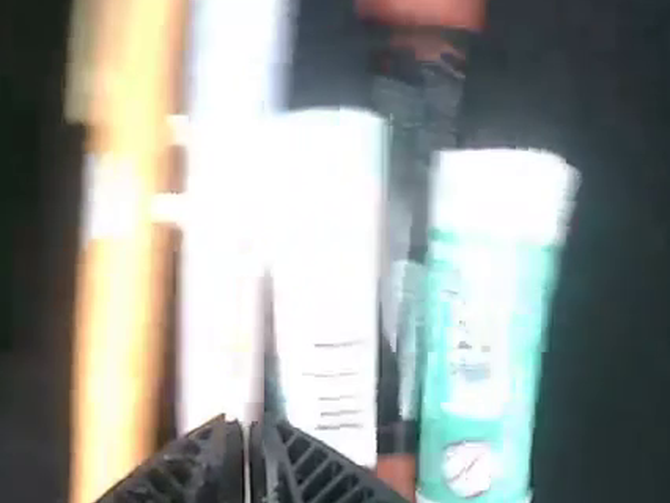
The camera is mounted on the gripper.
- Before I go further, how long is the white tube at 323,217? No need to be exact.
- 5 cm
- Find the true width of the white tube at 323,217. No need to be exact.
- 2 cm
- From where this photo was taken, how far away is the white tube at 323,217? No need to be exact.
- 11 cm
